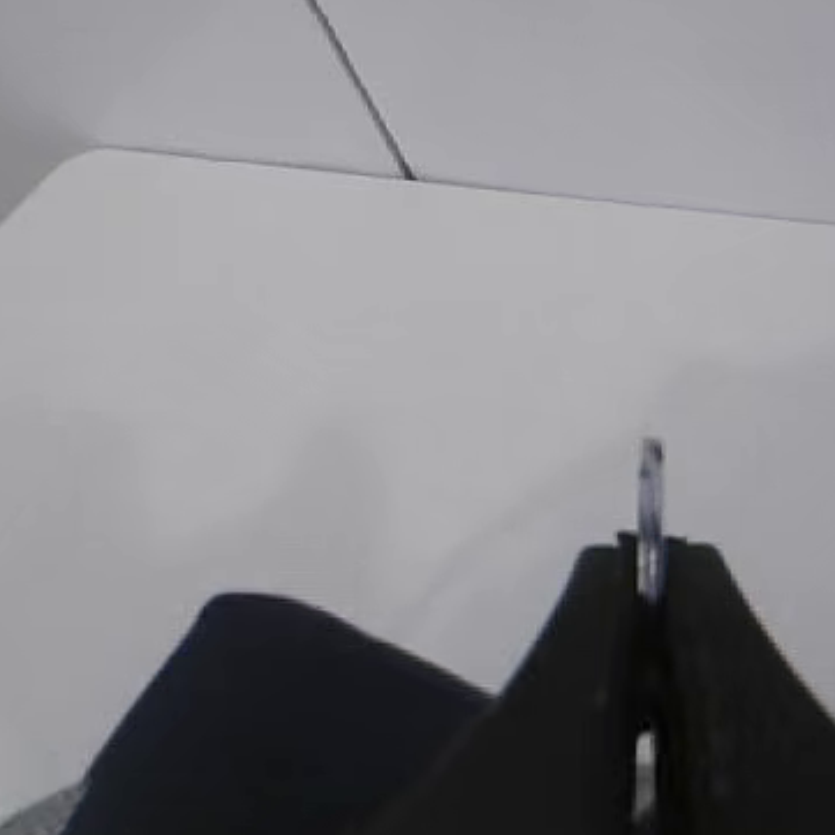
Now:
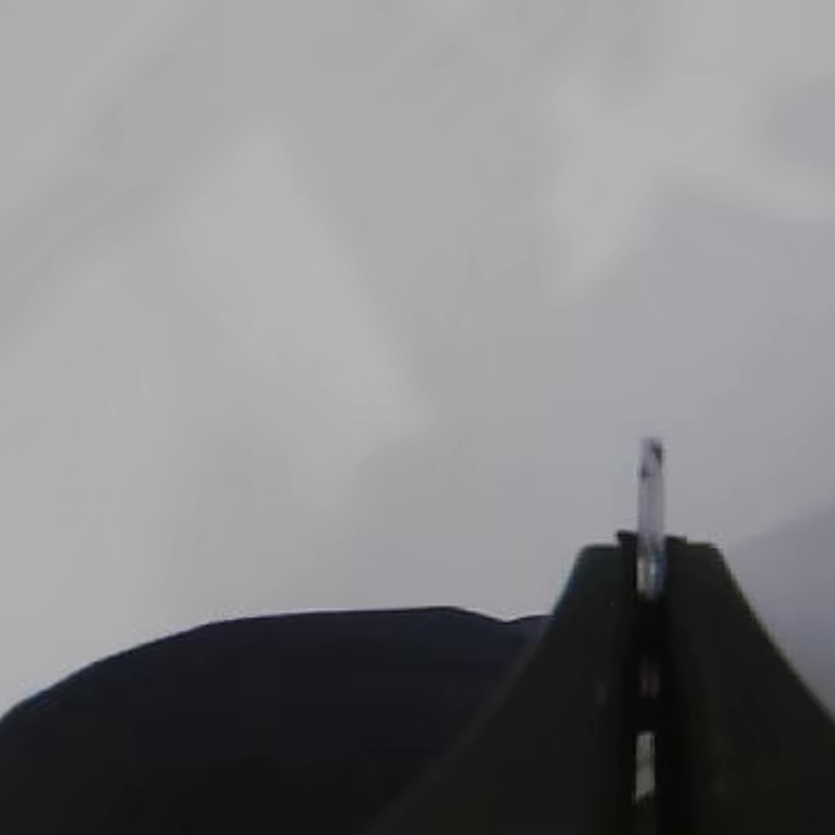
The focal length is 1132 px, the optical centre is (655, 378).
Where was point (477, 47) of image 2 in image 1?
[467, 317]
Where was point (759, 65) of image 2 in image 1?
[726, 362]
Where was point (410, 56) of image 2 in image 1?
[402, 318]
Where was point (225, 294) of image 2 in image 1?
[184, 521]
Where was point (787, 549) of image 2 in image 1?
hidden
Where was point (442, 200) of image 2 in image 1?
[415, 451]
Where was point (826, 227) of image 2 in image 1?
[778, 516]
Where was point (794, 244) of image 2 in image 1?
[747, 528]
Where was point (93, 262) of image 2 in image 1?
[56, 477]
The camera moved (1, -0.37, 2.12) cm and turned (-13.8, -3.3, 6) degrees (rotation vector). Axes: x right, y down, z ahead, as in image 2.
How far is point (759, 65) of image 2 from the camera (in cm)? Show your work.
In image 1: (726, 362)
Lens distortion: small
Without the rotation = (726, 362) rotated by (13.8, 3.3, -6) degrees = (779, 71)
Parallax in x = 779 - 759 = 20 px
Pixels from centre = 779 - 655 = 124 px
Depth = (focal length * move right - pixels from centre * move ahead) / parallax = (1132 * 1 - 124 * 2.12) / 20 = (1132 - 262.88) / 20 = 869.12 / 20 = 43.5 cm
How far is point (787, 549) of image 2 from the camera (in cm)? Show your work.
In image 1: hidden, so can't triangulate
Depth ≈ 35.5 cm
